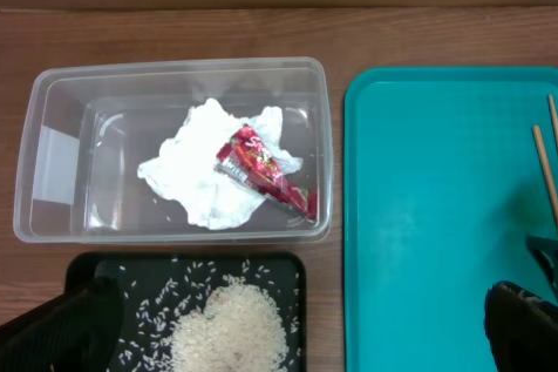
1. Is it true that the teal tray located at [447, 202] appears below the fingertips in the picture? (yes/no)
No.
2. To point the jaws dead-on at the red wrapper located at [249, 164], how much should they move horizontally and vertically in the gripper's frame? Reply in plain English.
Aligning the claw with the red wrapper located at [249, 164] in the gripper's own frame takes 64mm to the left and 119mm down.
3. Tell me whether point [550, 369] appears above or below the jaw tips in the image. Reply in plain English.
Point [550, 369] appears below the jaw tips in the image.
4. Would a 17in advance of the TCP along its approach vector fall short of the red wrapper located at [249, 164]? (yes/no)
no
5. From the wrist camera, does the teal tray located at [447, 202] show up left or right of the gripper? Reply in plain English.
Relative to my fingers, the teal tray located at [447, 202] is on my right.
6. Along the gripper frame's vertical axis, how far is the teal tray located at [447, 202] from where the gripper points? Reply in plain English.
For the arm to point straight at the teal tray located at [447, 202], its up/down shift in the end effector's frame is 176mm down.
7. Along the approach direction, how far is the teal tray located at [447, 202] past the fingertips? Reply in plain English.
Depth-wise, along the approach, the teal tray located at [447, 202] lies in front of the fingers by 323mm.
